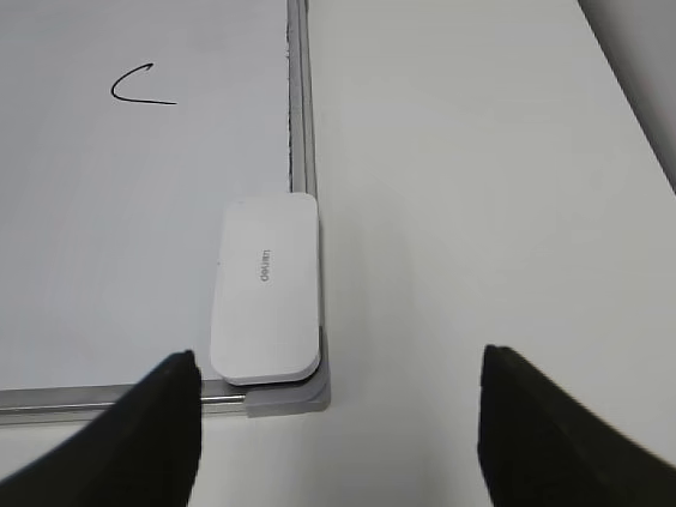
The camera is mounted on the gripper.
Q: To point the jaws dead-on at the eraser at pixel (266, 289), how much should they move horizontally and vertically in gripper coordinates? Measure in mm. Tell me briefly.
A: It's 37 mm to the left and 75 mm down.
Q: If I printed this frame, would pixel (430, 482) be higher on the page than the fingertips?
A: No.
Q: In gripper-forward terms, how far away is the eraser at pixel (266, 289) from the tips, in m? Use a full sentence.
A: Depth-wise, along the approach, the eraser at pixel (266, 289) lies in front of the fingers by 0.20 m.
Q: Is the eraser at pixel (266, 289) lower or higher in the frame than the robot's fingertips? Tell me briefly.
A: In the frame, the eraser at pixel (266, 289) appears higher than the robot's fingertips.
